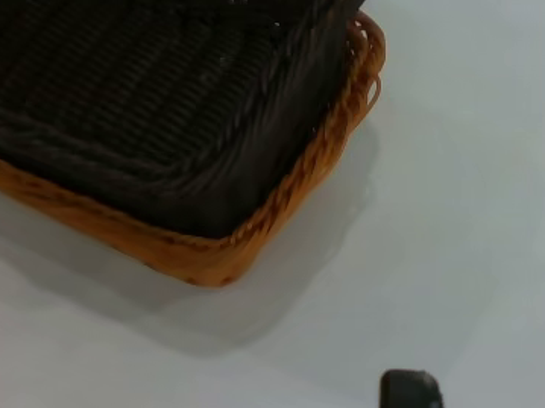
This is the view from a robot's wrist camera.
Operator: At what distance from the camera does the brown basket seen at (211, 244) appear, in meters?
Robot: Estimated at 0.451 m.
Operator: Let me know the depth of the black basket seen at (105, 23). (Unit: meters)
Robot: That's 0.618 m.
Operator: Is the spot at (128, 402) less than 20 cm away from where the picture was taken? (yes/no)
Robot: No.
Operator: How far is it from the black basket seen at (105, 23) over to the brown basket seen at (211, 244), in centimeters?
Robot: Roughly 23.3 cm in a straight line.
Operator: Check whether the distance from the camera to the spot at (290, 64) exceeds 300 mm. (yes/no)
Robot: Yes.
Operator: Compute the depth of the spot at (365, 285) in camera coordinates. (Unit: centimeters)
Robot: The depth is 53.3 cm.
